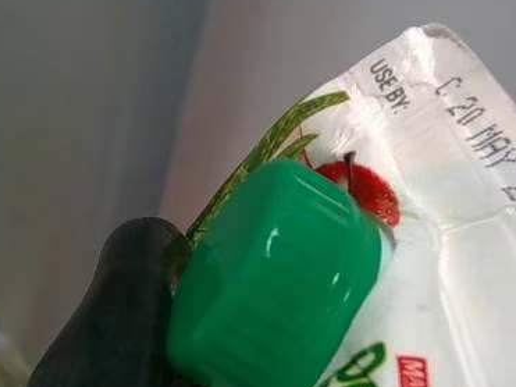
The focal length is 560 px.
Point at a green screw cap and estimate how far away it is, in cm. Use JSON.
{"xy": [276, 283], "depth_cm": 5.9}
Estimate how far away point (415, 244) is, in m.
0.07
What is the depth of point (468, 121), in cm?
7.0
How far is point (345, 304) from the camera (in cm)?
6.0
